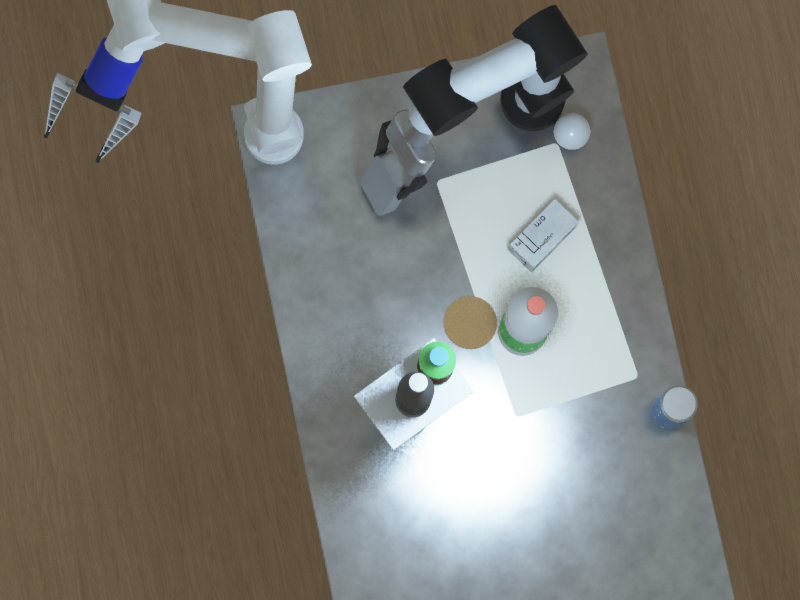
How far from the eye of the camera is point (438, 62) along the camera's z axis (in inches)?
178.41

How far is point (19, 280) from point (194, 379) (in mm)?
435

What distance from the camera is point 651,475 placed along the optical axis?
4845 mm

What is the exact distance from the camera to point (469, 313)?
15.997ft

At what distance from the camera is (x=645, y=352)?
4.880 meters

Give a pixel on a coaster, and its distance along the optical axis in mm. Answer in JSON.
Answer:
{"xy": [470, 322], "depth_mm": 4873}

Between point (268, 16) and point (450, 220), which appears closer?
point (268, 16)

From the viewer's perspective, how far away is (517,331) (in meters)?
4.641

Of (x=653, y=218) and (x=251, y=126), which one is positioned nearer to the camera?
(x=251, y=126)

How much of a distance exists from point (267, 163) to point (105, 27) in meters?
1.126

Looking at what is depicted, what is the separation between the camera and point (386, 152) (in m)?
4.804

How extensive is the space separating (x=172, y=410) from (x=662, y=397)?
139.7 centimetres

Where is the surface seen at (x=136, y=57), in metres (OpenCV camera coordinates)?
(-0.429, -0.395, 4.383)

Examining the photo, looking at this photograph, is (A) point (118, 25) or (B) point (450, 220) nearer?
(A) point (118, 25)

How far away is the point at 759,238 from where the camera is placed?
5870mm

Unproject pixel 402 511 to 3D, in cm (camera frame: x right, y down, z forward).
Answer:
(0.4, 37.9, 482.0)

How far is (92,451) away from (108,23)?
94.2cm

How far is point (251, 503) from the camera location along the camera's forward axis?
5742 mm
